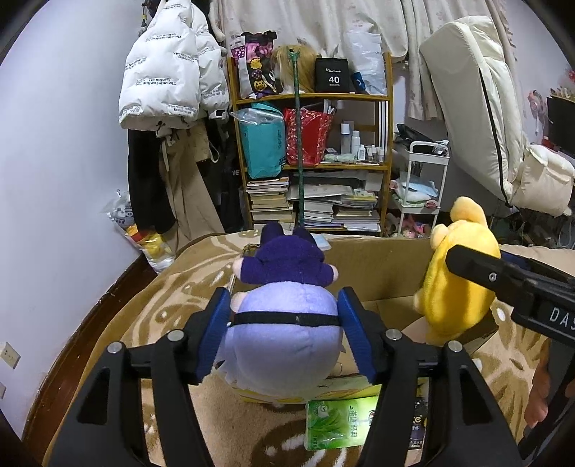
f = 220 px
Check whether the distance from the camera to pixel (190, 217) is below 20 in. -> no
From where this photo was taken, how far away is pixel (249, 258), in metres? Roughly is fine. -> Pixel (249, 258) is at a depth of 0.13 m.
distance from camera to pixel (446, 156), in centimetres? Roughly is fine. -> Along the camera's viewing axis, pixel (446, 156) is 68 cm out.
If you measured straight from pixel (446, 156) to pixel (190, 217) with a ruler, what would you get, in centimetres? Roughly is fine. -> Going straight from pixel (446, 156) to pixel (190, 217) covers 117 cm.
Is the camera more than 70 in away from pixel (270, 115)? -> no
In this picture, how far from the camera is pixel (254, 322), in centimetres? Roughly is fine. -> The range from the camera to pixel (254, 322) is 10 cm.
